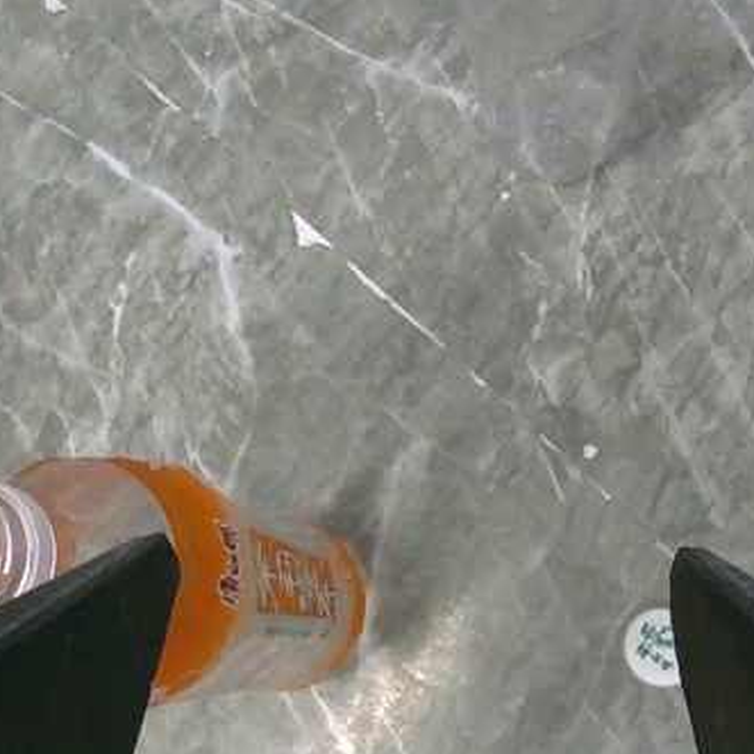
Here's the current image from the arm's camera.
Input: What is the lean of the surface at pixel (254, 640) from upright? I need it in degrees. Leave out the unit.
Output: 2
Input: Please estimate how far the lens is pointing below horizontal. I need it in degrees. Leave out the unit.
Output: 69
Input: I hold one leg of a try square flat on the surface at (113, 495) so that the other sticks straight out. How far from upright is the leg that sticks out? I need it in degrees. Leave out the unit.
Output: 65
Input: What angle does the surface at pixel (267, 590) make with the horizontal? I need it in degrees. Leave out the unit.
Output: 86
